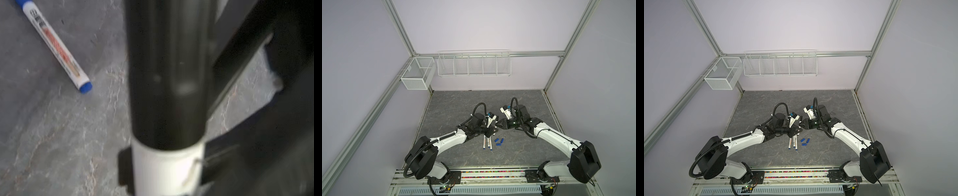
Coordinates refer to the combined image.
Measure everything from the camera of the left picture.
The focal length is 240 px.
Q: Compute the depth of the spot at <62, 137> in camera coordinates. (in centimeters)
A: Estimated at 21.9 cm.
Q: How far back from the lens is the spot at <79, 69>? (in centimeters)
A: Somewhere near 24.1 cm.
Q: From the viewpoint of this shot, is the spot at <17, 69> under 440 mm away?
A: Yes.
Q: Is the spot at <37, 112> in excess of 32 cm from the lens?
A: No.
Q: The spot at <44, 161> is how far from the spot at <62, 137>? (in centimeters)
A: It comes to 2.5 cm.
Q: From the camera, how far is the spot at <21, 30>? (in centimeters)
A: About 24.5 cm.
